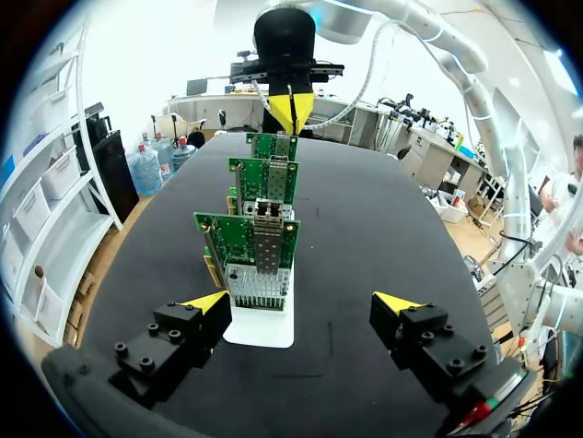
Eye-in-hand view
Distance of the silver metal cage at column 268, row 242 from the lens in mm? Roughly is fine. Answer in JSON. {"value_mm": 103}
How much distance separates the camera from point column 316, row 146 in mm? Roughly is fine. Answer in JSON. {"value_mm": 614}
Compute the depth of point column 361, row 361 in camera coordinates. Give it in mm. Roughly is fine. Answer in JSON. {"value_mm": 168}
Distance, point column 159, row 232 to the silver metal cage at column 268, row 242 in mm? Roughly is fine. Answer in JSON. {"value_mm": 276}
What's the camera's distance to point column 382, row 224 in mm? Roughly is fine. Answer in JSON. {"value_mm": 354}
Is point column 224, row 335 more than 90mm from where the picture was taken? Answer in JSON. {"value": true}
